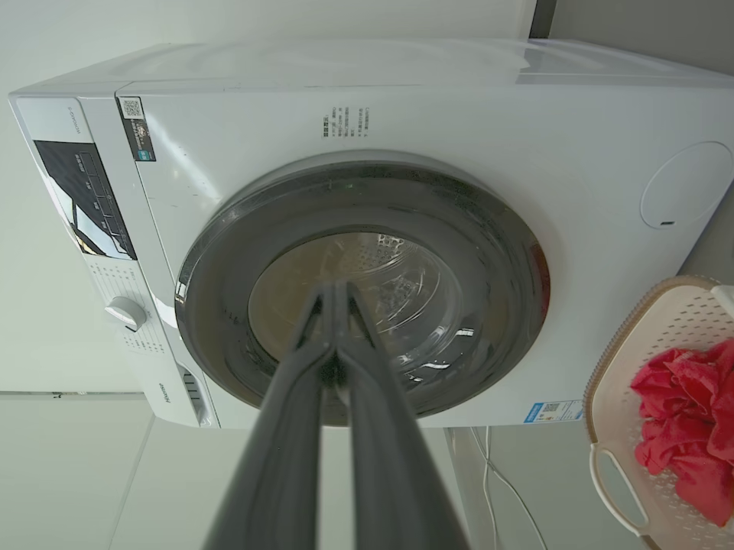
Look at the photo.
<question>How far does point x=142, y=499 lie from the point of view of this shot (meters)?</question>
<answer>Its depth is about 1.037 m.</answer>
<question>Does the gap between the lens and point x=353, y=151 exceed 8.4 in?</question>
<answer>yes</answer>
